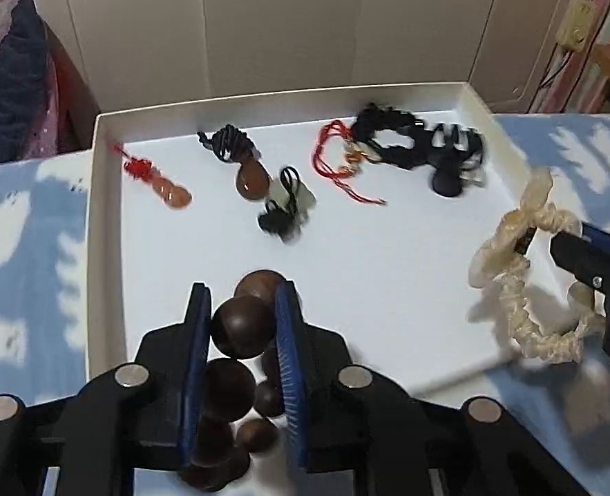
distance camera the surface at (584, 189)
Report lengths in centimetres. approximately 35.1 cm
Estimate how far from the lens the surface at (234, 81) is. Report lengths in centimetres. approximately 104.3 cm
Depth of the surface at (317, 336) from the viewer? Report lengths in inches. approximately 3.8 in
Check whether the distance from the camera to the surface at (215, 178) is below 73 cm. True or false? true
